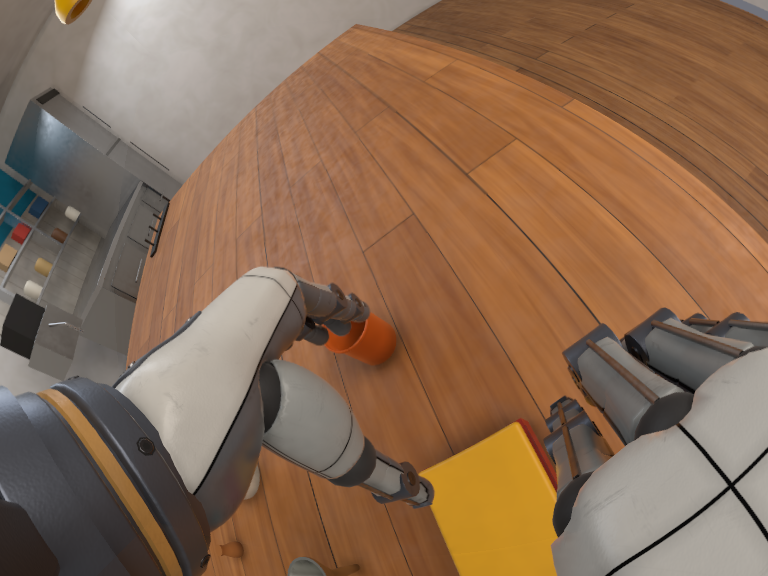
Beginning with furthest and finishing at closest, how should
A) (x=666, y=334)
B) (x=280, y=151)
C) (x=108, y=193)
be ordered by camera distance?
(x=108, y=193), (x=280, y=151), (x=666, y=334)

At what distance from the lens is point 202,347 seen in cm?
8.0

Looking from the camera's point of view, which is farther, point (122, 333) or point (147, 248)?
point (147, 248)

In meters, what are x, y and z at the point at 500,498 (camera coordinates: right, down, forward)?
(0.123, 0.223, 0.302)

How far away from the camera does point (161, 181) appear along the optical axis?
11.820 feet

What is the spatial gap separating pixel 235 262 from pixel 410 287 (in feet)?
2.15

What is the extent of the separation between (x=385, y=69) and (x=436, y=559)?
135.5 centimetres

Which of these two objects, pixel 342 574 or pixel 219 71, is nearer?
pixel 342 574

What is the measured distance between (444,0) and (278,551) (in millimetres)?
5051

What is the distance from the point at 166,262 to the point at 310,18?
3.42m

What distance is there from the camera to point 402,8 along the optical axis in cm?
326.5

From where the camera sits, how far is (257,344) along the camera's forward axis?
95 millimetres

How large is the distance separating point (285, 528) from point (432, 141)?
85.7 centimetres

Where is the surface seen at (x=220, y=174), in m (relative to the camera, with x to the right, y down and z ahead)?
(-0.833, -0.578, 1.547)

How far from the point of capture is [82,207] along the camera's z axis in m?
3.07

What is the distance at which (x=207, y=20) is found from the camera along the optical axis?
2.65 m

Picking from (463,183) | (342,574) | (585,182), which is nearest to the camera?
(342,574)

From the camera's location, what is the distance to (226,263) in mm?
1033

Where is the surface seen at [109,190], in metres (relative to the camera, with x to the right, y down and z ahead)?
(-3.343, -1.187, 3.124)

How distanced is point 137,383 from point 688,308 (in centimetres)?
52.2

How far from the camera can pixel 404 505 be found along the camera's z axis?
0.42 m

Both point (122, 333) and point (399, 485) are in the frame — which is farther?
point (122, 333)

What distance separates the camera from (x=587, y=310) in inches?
16.00
